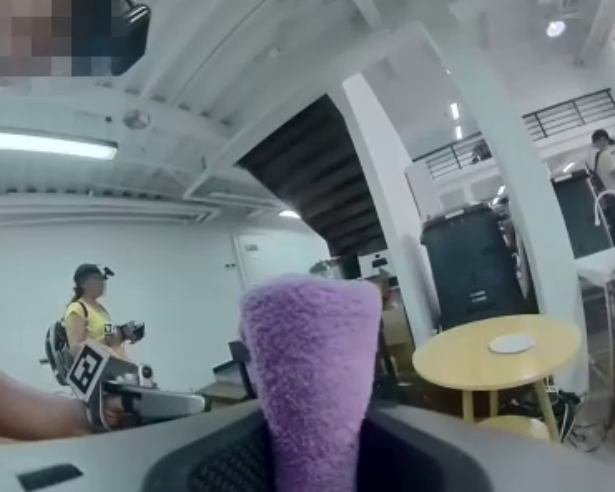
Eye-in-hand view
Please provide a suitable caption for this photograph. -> A gripper holds a fuzzy purple item in a white-walled workspace.
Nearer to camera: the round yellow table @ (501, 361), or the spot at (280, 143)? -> round yellow table @ (501, 361)
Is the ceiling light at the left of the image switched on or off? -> The ceiling light at the left is switched on.
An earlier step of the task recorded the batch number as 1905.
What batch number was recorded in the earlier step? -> The recorded batch number was 1905.
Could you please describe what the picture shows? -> The picture shows an indoor workspace viewed from a gripper holding a soft purple item, with a person in a yellow top on the left, a round table on the right, and dark bins behind it.
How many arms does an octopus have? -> An octopus has eight arms.
